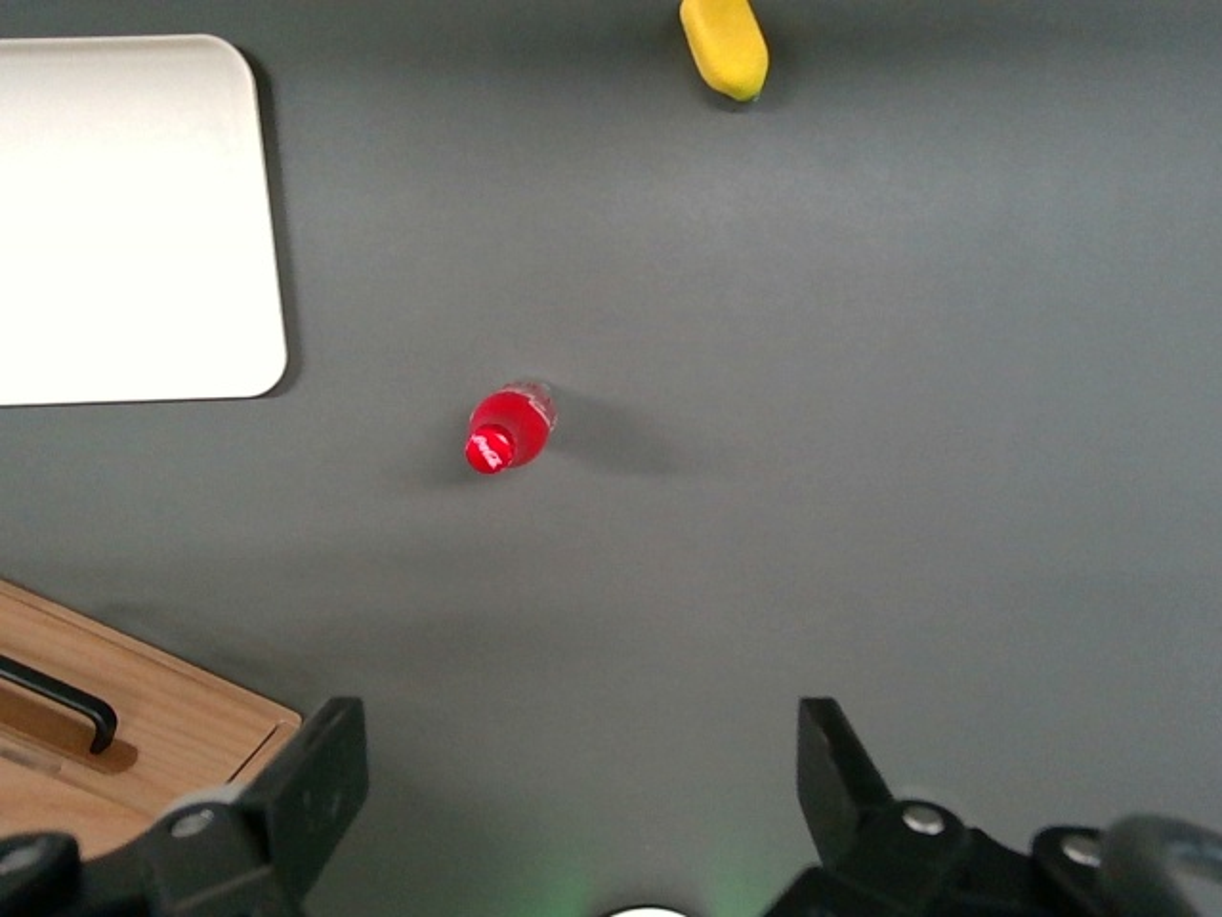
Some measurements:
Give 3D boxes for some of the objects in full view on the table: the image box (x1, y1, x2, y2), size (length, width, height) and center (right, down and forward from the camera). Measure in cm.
1. red bottle: [466, 380, 556, 474], [4.3, 4.2, 18.5], [-6.6, -3.0, 52.0] cm

